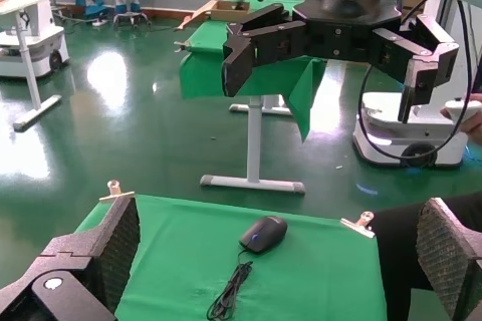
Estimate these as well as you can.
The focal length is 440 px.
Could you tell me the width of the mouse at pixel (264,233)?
roughly 6.2 centimeters
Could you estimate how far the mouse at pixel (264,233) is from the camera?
roughly 84.0 centimeters
